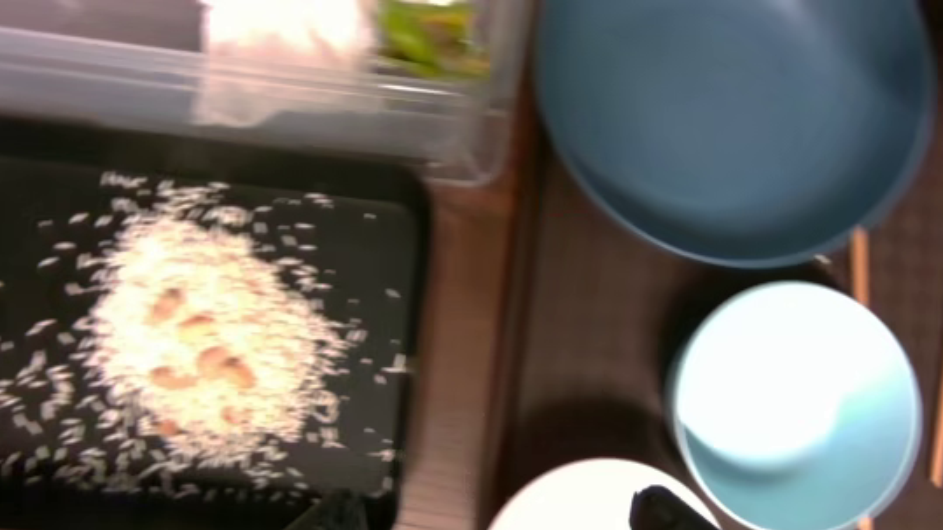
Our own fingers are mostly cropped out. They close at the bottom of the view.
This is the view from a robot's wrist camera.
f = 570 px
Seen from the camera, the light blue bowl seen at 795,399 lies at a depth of 30 cm.
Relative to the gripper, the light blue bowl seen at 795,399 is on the right.
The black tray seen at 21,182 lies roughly 34 cm from the fingertips.
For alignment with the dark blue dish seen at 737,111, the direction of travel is right.
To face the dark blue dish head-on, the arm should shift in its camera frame up.
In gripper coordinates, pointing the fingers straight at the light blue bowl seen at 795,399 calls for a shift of 16 cm to the right and 10 cm down.
